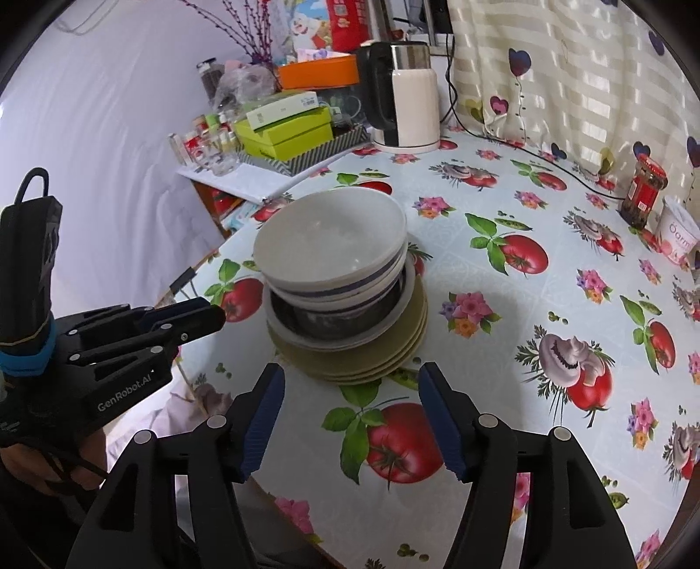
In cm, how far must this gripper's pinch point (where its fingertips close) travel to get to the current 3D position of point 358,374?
7.8

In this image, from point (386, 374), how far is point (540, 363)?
0.145 metres

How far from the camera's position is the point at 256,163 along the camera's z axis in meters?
0.558

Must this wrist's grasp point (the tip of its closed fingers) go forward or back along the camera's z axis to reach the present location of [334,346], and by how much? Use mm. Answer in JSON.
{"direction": "forward", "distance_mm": 55}

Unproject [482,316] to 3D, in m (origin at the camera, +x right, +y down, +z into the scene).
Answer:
(0.128, 0.018, 0.236)

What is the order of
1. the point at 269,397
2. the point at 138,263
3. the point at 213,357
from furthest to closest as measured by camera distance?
the point at 138,263, the point at 213,357, the point at 269,397

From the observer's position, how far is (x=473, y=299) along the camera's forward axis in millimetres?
250

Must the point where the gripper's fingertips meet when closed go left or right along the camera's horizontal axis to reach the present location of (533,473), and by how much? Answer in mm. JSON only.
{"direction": "right", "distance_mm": 61}

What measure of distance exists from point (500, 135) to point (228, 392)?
0.730m

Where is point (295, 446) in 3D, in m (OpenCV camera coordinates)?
(-0.045, 0.124, 0.197)

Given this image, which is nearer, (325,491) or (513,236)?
(325,491)

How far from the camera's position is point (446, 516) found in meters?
0.141

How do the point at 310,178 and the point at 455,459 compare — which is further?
the point at 310,178

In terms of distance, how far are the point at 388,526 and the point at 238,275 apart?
33.0 cm

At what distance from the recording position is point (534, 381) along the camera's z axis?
0.615ft

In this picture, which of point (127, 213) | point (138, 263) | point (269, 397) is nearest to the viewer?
point (269, 397)

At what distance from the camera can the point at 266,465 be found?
189mm

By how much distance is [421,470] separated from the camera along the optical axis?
0.554 ft

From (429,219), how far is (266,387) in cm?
30.6

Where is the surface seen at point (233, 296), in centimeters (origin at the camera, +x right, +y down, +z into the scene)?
(-14.5, -0.2, 31.7)

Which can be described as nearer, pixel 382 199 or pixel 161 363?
pixel 161 363

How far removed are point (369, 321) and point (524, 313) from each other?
6.49 inches

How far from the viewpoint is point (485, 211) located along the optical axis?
0.328m

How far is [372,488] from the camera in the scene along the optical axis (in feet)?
0.547

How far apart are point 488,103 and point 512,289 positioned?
512 mm

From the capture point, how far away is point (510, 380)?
0.194m

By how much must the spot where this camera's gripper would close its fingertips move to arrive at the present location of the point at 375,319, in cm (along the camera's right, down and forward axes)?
(1.8, -2.1, 6.4)
